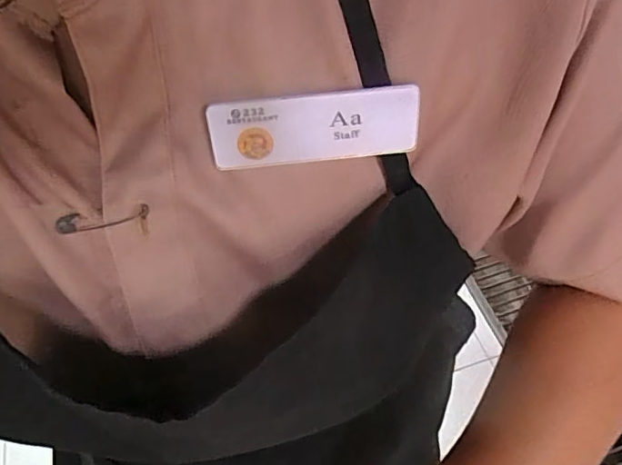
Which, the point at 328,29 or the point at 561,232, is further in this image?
the point at 561,232

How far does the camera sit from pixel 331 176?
207 mm

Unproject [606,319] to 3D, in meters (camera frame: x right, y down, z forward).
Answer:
(0.151, 0.044, 0.266)

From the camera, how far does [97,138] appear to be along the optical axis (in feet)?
0.635

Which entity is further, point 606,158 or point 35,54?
point 606,158

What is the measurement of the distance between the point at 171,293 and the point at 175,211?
3.5 centimetres

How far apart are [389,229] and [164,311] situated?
0.326 feet

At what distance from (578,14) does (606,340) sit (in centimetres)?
16.6

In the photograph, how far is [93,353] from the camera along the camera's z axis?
0.767 feet

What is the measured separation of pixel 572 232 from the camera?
253 mm

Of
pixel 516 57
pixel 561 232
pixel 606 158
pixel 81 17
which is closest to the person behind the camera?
pixel 81 17

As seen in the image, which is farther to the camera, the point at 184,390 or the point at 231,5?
the point at 184,390

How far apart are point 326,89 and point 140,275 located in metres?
0.102

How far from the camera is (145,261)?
8.11 inches

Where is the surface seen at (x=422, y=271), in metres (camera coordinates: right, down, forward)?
(0.052, 0.018, 0.245)

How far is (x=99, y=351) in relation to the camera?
23.4cm

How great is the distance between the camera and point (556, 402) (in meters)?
0.265

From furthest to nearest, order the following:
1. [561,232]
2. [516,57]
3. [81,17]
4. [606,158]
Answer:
[561,232], [606,158], [516,57], [81,17]

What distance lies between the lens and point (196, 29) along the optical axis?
17.8 cm

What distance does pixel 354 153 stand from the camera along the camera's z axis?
0.197m

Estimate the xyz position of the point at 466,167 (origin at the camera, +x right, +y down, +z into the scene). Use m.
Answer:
(0.066, -0.027, 0.220)

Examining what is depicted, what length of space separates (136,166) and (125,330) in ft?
0.233

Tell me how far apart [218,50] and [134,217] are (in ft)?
0.229
